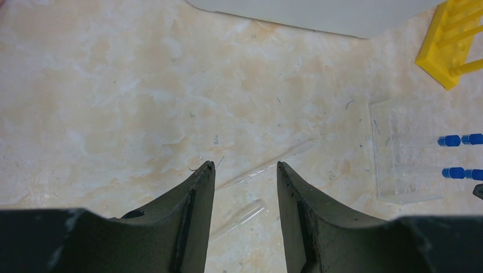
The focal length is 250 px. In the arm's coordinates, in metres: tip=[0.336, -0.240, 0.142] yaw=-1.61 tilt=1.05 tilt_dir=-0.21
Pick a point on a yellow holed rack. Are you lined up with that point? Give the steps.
Yellow holed rack: pixel (455, 25)
Spot straight below the gripper: (212, 170)
Error right in the image ≈ 0.363 m
Error up in the image ≈ 0.222 m
Image right, in the arm's axes = (cos(yaw), sin(yaw)) = (cos(-1.61), sin(-1.61)) = (-0.039, -0.999)
Image up, in the arm's axes = (-sin(yaw), cos(yaw)) = (0.999, -0.039)
Move = error right · image right + error up · image up = 0.363 · (-0.039, -0.999) + 0.222 · (0.999, -0.039) = (0.208, -0.371) m
Goal = tip + move = (0.336, -0.240) + (0.208, -0.371) = (0.544, -0.611) m
Distance to move = √(0.208² + (-0.371)²) = 0.425 m
Lined up (within 0.02 m)? 0.425 ≥ 0.02, so no
